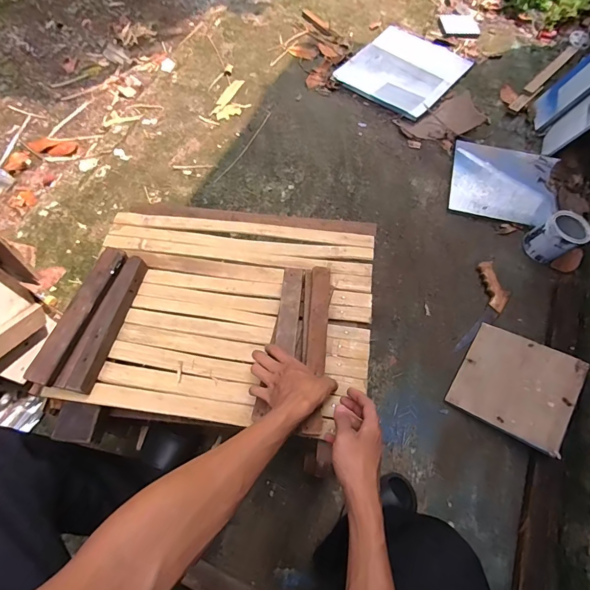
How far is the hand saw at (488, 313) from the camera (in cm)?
105.8
